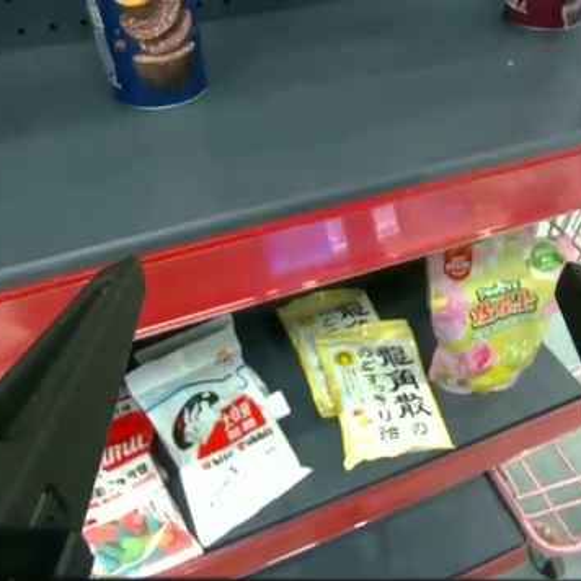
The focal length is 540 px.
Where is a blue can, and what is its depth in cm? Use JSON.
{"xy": [146, 30], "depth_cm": 32.4}
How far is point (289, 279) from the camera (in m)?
0.287
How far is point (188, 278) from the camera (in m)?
0.269
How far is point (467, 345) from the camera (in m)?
0.628
